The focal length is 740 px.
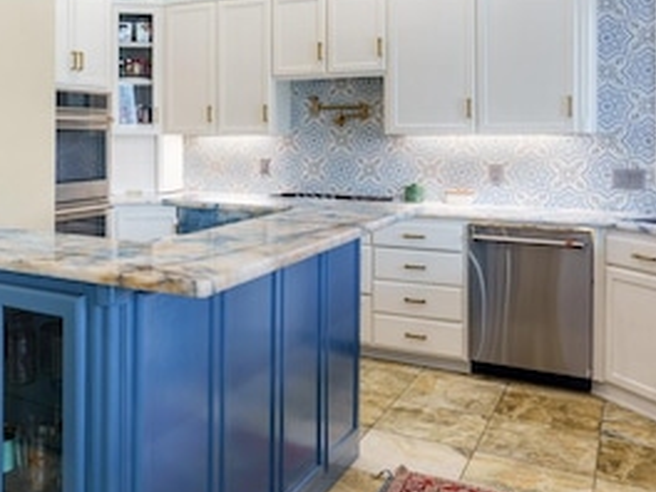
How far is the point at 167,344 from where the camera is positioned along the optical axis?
6.11ft

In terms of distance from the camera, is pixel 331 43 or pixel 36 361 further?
pixel 331 43

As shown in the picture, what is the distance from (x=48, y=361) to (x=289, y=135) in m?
3.88

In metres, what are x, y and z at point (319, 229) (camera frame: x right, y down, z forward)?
(-0.04, -0.06, 2.36)

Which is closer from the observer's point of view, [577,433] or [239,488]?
[239,488]

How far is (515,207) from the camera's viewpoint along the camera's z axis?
488 centimetres

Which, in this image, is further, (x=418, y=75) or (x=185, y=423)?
(x=418, y=75)

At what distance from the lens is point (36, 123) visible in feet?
11.9

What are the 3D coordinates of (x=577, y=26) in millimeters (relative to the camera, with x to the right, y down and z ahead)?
(1359, -1255, 4452)

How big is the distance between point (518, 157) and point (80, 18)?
2.94 m

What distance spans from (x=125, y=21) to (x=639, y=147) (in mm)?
3431

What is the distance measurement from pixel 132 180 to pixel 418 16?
7.60 ft

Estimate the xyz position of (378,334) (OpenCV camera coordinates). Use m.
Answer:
(0.27, 0.51, 4.82)

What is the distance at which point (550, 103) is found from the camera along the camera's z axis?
14.9 feet

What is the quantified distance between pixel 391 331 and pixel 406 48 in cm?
174

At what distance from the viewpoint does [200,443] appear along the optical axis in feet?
6.74

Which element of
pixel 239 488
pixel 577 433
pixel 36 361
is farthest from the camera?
pixel 577 433

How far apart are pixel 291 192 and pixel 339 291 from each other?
2.50 metres

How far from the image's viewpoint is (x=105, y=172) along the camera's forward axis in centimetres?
459

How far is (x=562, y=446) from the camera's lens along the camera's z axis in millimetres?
3737

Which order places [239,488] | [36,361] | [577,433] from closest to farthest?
[36,361], [239,488], [577,433]

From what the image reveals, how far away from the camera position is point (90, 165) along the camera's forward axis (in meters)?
4.43

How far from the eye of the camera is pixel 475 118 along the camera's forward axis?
4.69 meters
